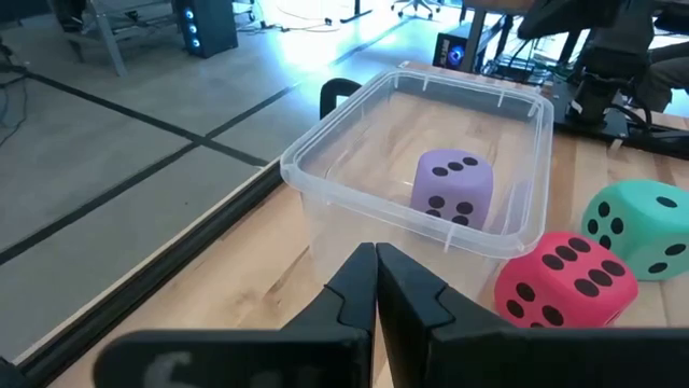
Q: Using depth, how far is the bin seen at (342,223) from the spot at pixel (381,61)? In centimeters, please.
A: Around 349.3 centimeters.
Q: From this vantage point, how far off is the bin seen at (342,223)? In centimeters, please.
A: The camera is 26.4 centimeters from the bin seen at (342,223).
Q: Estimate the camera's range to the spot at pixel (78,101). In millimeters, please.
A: That's 2610 millimeters.
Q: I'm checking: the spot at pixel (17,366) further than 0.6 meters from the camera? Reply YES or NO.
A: NO
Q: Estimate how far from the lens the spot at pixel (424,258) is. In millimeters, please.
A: 242 millimeters or so.
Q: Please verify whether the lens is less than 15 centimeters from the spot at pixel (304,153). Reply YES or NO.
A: NO
